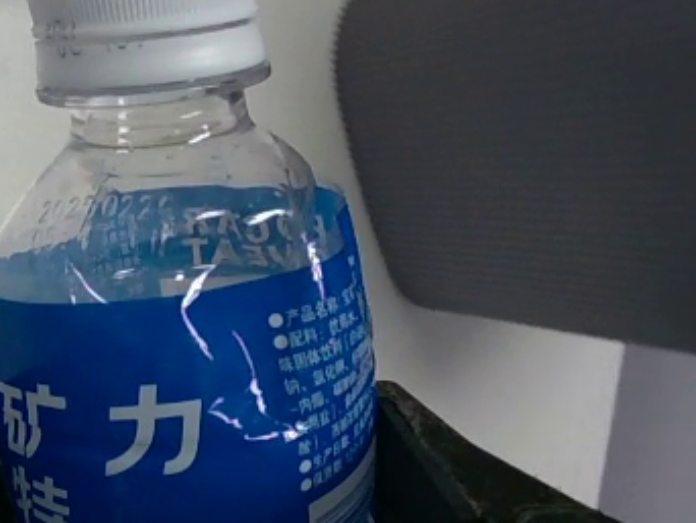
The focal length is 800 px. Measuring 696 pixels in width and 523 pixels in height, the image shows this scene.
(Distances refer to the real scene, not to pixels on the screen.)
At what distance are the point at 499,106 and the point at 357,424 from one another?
0.872ft

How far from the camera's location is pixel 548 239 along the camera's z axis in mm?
374

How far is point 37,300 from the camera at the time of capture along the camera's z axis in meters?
0.095

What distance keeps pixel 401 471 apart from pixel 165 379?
40 mm

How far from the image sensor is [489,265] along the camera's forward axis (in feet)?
1.323

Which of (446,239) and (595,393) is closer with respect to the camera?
(446,239)

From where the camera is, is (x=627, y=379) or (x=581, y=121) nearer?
(x=581, y=121)

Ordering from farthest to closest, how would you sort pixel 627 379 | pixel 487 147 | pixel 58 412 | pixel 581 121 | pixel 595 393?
pixel 627 379, pixel 595 393, pixel 487 147, pixel 581 121, pixel 58 412

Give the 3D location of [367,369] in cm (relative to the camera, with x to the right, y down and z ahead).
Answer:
(0.3, 1.6, 11.9)

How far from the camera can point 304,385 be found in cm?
10.4

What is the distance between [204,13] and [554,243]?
0.292m

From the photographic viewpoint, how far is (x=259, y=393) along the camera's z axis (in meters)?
0.099

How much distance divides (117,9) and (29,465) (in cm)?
6.0

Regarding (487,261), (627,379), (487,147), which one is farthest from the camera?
(627,379)

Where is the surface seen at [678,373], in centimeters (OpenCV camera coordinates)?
(29.3, 10.1, 76.0)

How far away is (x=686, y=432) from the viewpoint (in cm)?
74.2

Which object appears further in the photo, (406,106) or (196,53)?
(406,106)

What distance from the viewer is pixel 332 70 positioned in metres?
0.411

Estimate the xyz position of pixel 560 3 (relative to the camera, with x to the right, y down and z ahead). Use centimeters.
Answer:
(8.1, -10.0, 33.1)

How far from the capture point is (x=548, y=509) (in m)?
0.087

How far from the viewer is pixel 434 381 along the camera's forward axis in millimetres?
501

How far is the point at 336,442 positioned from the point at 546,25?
0.873 feet
